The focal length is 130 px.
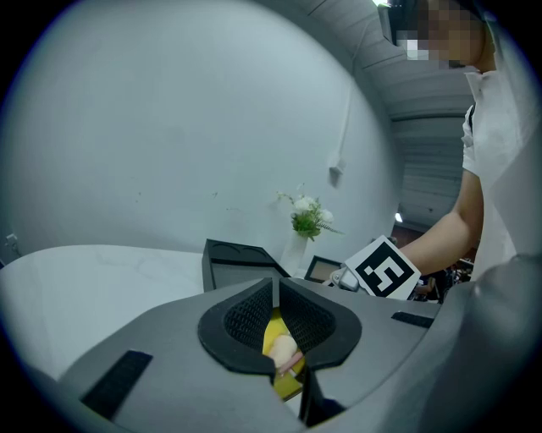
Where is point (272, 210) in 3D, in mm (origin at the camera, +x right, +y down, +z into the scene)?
(-4, -26, 525)

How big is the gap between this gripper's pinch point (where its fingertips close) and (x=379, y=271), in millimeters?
114

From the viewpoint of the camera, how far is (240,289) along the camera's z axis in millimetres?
82

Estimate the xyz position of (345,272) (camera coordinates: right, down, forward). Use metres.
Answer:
(0.095, 0.074, 0.147)

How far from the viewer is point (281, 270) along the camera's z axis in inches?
13.92

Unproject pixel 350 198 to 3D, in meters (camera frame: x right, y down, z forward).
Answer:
(0.525, -0.124, 0.796)

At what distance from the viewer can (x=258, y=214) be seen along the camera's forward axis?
0.499 m

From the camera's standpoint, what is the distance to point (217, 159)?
0.386 m

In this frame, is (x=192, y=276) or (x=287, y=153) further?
(x=287, y=153)

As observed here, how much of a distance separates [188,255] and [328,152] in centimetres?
78.4

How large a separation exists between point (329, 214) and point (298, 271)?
0.304 metres

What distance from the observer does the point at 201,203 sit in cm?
39.3

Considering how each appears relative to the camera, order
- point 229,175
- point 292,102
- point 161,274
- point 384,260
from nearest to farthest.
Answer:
point 384,260 < point 161,274 < point 229,175 < point 292,102

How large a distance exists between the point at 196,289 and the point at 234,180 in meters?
0.352

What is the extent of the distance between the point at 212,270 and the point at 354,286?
0.247 m

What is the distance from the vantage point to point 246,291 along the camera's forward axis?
0.265 feet

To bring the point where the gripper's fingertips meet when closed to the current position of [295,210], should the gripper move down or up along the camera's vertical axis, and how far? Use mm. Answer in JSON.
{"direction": "up", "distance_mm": 74}

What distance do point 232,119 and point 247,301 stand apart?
51.1cm

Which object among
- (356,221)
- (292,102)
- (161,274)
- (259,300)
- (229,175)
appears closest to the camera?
(259,300)

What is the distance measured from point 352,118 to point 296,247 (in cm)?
93.7

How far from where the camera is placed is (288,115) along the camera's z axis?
465 millimetres

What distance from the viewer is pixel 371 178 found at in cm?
92.3

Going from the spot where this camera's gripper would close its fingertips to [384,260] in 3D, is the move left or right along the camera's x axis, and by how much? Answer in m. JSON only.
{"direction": "right", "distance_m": 0.118}

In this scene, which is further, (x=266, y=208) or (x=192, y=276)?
(x=266, y=208)

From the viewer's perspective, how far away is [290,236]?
468mm

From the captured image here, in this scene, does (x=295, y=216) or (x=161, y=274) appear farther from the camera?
(x=295, y=216)

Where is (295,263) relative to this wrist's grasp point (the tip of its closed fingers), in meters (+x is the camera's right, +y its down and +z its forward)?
(0.076, 0.122, 0.345)
